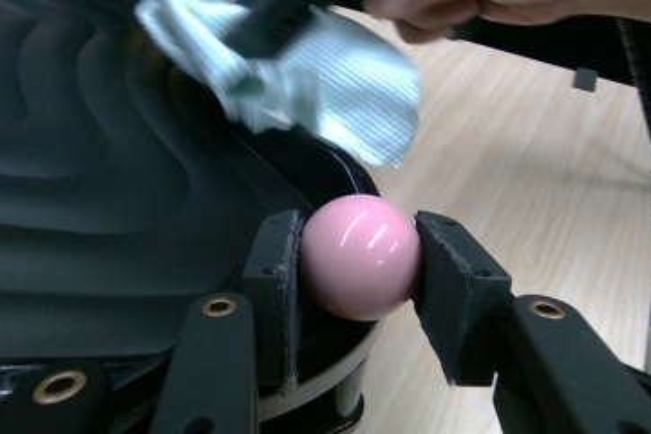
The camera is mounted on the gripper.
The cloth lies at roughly 19 cm from the camera.
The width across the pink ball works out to 3 cm.
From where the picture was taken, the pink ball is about 9 cm away.
